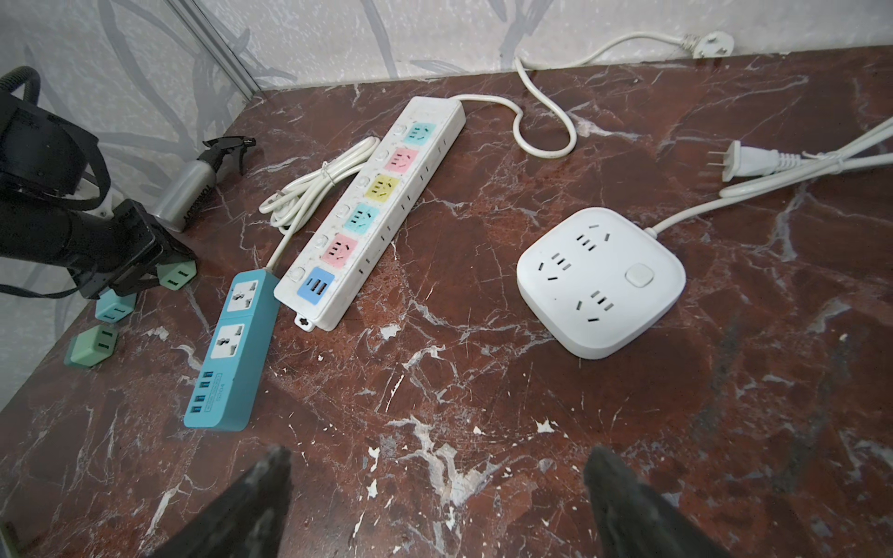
Suppose the white square socket block @ (x=601, y=280) gets towed away from the blue strip. Which side of the white square socket block @ (x=601, y=280) is at the front, right or left?
right
Looking from the camera, should the label 'the blue strip is on the left of the white square socket block @ (x=601, y=280)' be rejected?
no
